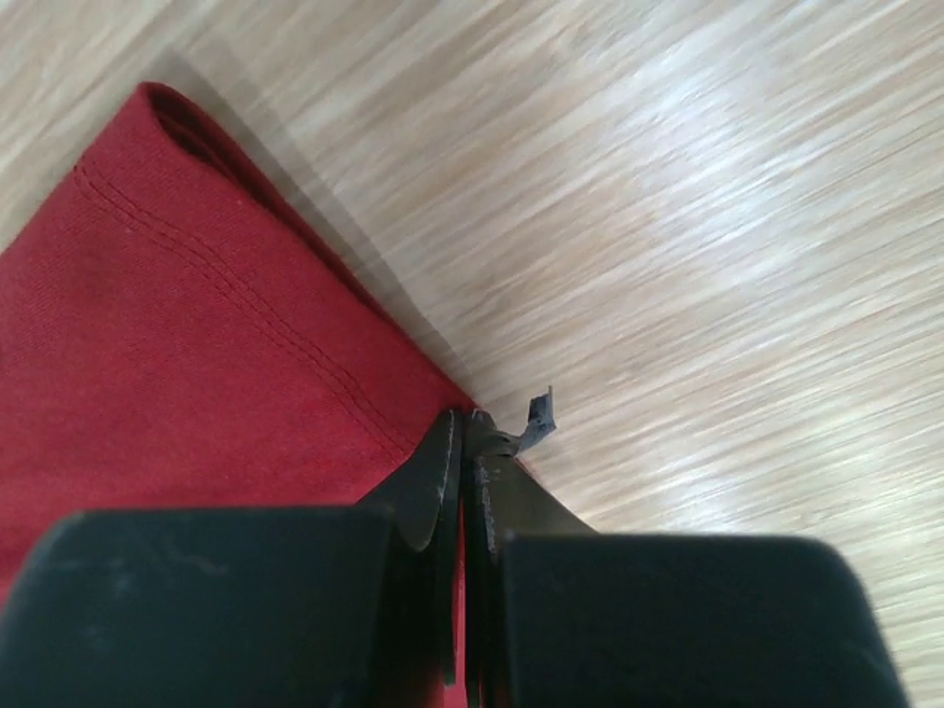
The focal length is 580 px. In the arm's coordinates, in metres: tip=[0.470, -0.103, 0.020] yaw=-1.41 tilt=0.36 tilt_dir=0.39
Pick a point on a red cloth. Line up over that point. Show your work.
Red cloth: at (198, 357)
Spot straight below the gripper: (464, 413)
Offset right in the picture ~ -0.066 m
Offset up in the picture ~ 0.017 m
Picture right, in the arm's axes = (cos(yaw), sin(yaw)) = (cos(-1.41), sin(-1.41)) = (0.160, -0.987)
Picture up, in the arm's axes = (-sin(yaw), cos(yaw)) = (0.987, 0.160)
Move = offset right * picture right + offset up * picture up = -0.066 * (0.160, -0.987) + 0.017 * (0.987, 0.160) = (0.006, 0.068) m
Target = tip + move = (0.470, -0.103) + (0.006, 0.068) = (0.476, -0.035) m
Length of the move = sqrt(0.006**2 + 0.068**2) = 0.068 m
Already lined up (within 0.02 m)? 0.068 >= 0.02, so no
